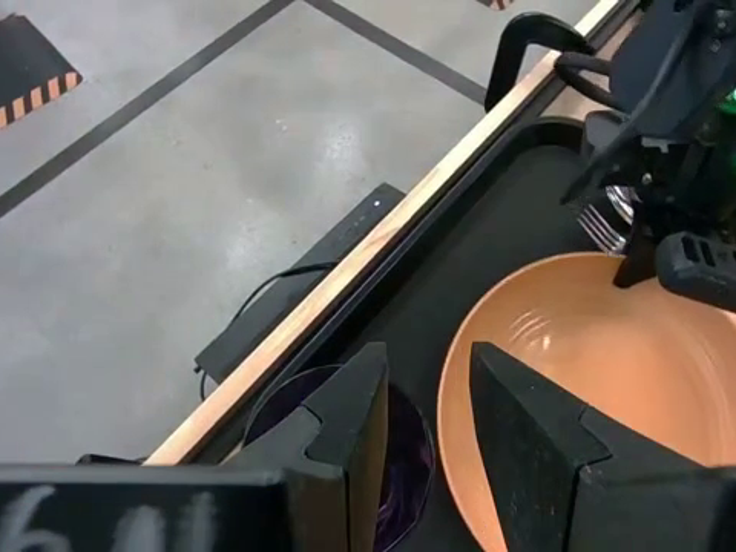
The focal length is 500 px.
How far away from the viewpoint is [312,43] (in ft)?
6.016

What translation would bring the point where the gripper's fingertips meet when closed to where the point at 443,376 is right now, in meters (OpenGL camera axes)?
(0.042, -0.055, -0.262)

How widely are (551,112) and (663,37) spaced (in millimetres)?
288

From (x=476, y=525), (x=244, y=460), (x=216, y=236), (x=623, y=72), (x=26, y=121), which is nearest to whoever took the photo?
(x=244, y=460)

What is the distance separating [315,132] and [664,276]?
1480mm

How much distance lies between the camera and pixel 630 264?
0.374m

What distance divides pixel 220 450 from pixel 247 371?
2.45 inches

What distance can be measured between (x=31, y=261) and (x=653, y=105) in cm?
168.1

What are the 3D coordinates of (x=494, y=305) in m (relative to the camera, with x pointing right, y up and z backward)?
(0.102, -0.024, -0.397)

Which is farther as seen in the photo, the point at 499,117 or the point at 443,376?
the point at 499,117

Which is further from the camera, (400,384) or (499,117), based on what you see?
(499,117)

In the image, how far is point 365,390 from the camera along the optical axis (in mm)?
81

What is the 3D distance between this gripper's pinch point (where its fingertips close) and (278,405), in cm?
30.2

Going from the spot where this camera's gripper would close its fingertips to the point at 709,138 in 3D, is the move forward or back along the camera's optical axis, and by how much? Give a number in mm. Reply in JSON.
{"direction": "forward", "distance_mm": 172}

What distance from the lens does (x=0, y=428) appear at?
1285mm

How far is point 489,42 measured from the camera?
180.2 cm

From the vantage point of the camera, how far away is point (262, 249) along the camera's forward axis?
1467mm

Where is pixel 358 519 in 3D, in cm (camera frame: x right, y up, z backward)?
(-0.1, -3.4, -6.9)

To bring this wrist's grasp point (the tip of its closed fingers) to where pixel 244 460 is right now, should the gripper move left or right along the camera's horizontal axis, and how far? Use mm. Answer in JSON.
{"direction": "left", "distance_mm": 30}

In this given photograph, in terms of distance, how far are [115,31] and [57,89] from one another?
32.5 centimetres

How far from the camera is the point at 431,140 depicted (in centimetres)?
161.0

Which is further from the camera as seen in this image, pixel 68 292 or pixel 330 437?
pixel 68 292

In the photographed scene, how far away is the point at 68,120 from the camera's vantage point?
172.2cm

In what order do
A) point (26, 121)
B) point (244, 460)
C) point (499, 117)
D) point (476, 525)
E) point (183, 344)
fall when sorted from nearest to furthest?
point (244, 460)
point (476, 525)
point (499, 117)
point (183, 344)
point (26, 121)

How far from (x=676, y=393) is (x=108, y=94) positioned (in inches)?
76.52

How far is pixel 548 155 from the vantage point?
1.643ft

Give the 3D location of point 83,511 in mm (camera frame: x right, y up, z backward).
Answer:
(-21, -17, -37)
